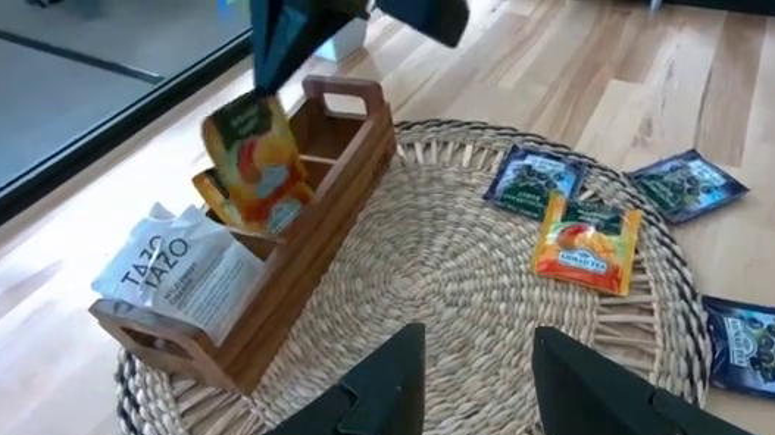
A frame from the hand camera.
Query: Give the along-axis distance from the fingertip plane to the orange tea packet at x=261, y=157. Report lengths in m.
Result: About 0.220 meters
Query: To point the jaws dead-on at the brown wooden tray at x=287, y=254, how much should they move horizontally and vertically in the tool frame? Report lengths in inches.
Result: Left 4.2 inches, then down 1.5 inches
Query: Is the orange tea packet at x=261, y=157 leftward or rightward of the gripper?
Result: Left
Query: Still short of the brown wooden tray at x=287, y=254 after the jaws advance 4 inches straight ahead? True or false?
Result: True
